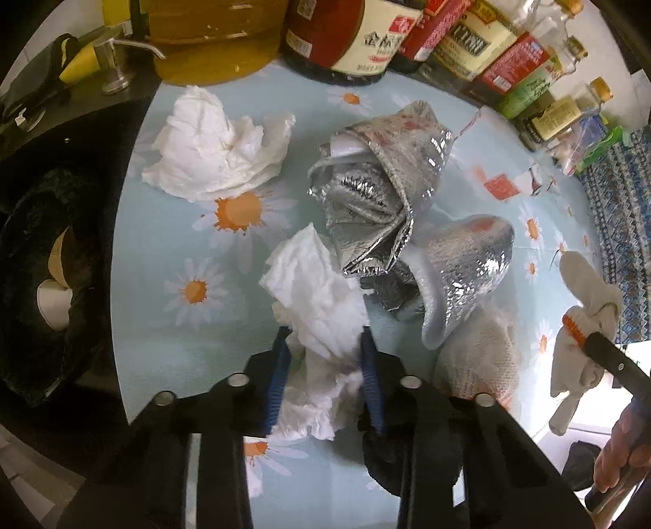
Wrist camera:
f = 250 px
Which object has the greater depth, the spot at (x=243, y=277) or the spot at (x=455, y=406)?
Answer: The spot at (x=243, y=277)
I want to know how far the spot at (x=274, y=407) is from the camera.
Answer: 74 mm
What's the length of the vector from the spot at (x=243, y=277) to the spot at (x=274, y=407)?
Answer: 76 mm
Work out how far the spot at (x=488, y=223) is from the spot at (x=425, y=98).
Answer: 169 mm
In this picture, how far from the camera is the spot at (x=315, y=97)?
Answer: 164 mm
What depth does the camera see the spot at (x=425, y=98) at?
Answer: 203 mm
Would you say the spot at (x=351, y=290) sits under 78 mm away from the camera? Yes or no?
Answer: No
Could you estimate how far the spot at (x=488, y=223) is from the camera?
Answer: 130 mm
